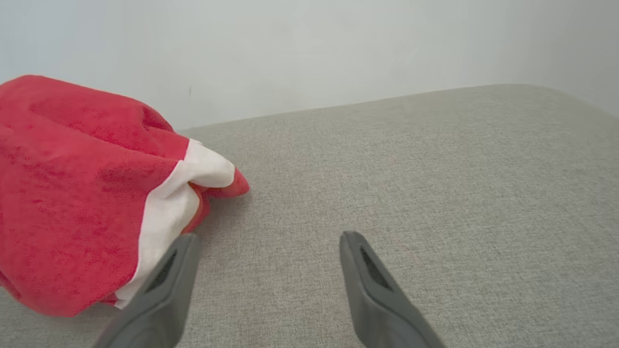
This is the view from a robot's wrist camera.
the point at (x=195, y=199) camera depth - 8 in
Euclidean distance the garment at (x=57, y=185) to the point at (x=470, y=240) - 9 in
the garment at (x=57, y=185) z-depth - 7 in
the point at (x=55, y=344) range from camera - 7 in
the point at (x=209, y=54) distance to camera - 24 in
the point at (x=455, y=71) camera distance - 26 in
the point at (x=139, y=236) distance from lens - 7 in
